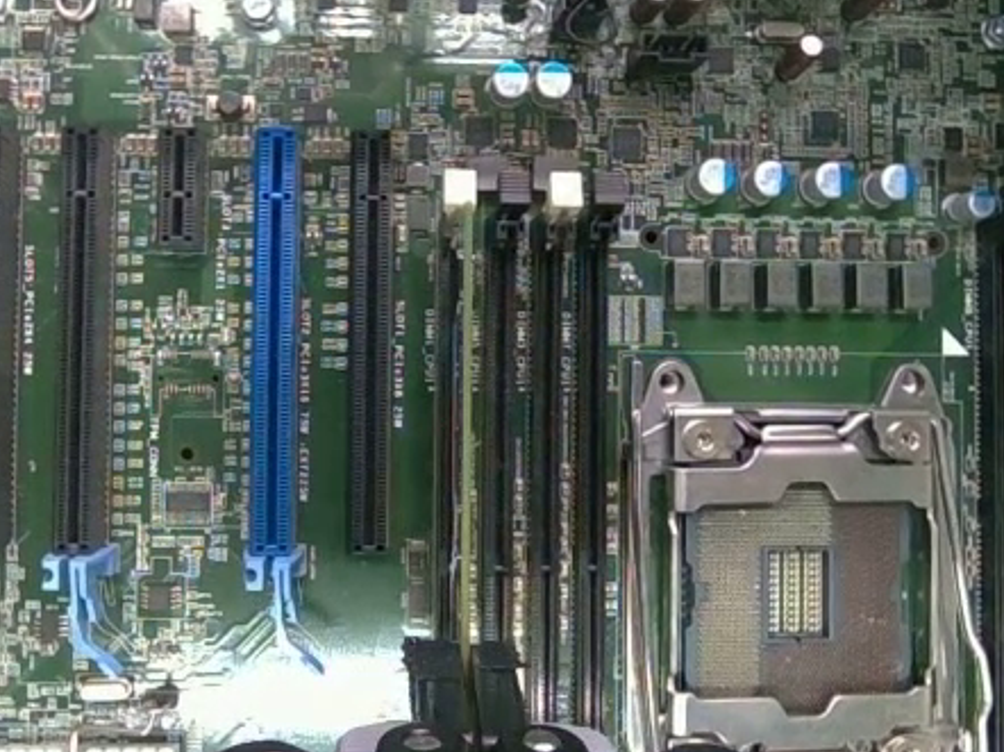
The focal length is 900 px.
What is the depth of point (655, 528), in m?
0.20
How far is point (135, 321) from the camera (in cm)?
19.6
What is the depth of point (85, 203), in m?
0.19
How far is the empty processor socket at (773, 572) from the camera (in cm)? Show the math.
Physical span ≈ 7.5 cm
Opposite edges: (633, 568), (957, 578)
Span in the image = √((957 - 633)² + (578 - 568)²) = 324 px
Distance = focal length × physical span / span in the image = 900 × 7.5 / 324 = 20.8 cm
